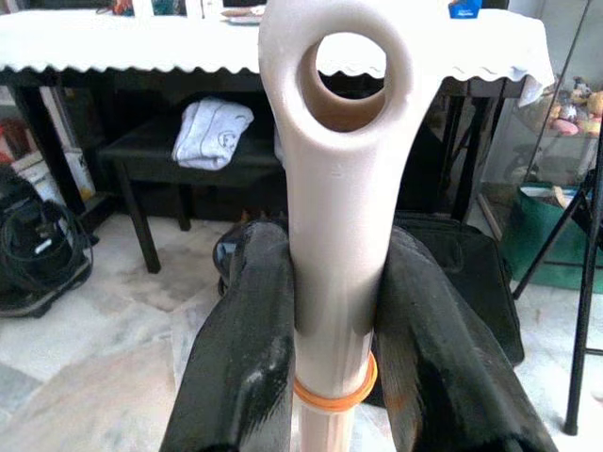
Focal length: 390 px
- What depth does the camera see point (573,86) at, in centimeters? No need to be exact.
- It's about 109 cm away.
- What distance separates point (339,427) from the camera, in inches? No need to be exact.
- I'd say 5 in.
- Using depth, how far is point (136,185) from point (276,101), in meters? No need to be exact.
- Roughly 1.11 m.
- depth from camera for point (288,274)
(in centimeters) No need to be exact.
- Point (288,274) sits about 8 cm away.
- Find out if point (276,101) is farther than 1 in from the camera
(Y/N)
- Y
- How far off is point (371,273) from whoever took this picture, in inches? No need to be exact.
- Roughly 3 in.
